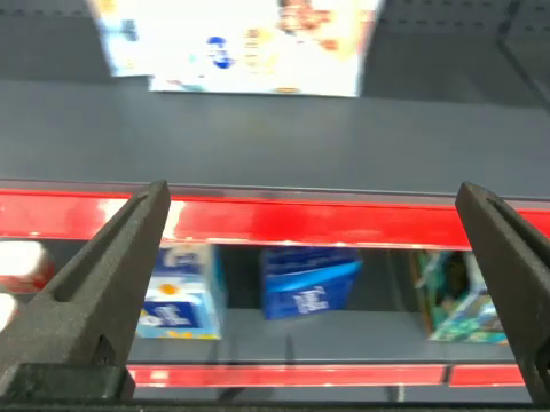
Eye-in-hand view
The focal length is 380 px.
Question: Depth-wise, the spot at pixel x=69, y=153 or the spot at pixel x=454, y=313: which comes first?
Answer: the spot at pixel x=69, y=153

Question: In this picture, how far from the camera is the spot at pixel x=188, y=108?
Answer: 36.6 centimeters

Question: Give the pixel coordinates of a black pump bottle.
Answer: no black pump bottle visible

